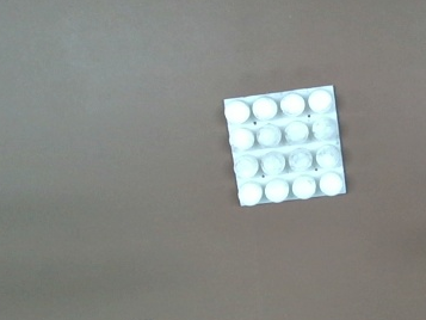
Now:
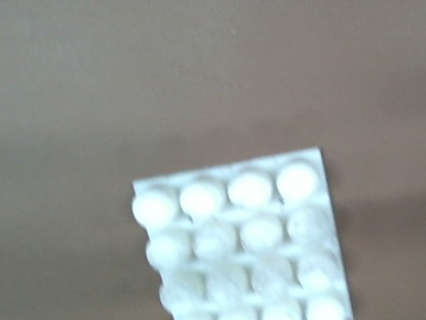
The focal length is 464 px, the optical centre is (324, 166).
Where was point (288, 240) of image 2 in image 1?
[311, 137]
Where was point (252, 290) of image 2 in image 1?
[288, 168]
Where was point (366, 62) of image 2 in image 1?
[362, 37]
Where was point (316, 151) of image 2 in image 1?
[331, 86]
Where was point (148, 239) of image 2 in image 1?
[229, 135]
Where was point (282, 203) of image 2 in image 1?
[308, 116]
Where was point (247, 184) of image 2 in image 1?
[291, 99]
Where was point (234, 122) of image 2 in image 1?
[286, 67]
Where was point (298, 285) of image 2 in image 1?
[315, 169]
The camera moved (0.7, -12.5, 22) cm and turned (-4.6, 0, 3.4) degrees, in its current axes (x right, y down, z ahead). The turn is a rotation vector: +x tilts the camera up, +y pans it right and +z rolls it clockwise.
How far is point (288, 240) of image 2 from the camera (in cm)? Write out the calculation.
In image 1: (311, 137)
Lens distortion: small
Without the rotation = (311, 137) rotated by (4.6, 0, -3.4) degrees = (308, 100)
Disparity in y = 100 - 240 = -140 px
Pixels from centre = 100 - 166 = -66 px
Depth = (focal length × move down - pixels from centre × move ahead) / disparity = (464 × (-12.5) - (-66) × 22) / (-140) = (-5800 - (-1452)) / (-140) = -4348 / (-140) = 31.1 cm
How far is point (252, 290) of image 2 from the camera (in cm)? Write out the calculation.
In image 1: (288, 168)
Lens distortion: small
Without the rotation = (288, 168) rotated by (4.6, 0, -3.4) degrees = (287, 133)
Disparity in y = 133 - 290 = -157 px
Pixels from centre = 133 - 166 = -33 px
Depth = (focal length × move down - pixels from centre × move ahead) / disparity = (464 × (-12.5) - (-33) × 22) / (-157) = (-5800 - (-726)) / (-157) = -5074 / (-157) = 32.3 cm
